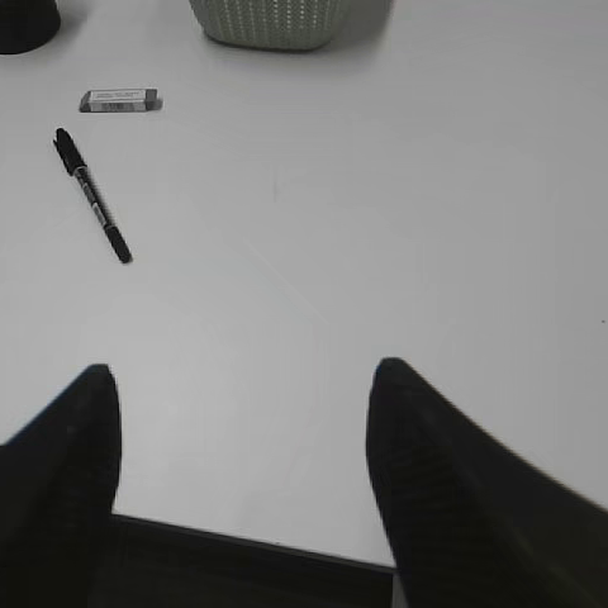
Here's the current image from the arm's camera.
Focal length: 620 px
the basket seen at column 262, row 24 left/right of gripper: right
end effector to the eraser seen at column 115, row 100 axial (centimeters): 40.9
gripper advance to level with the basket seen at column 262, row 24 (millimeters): 441
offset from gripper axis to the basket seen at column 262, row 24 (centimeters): right by 2.2, then up by 5.3
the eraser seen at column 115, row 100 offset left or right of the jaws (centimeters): left by 9.5
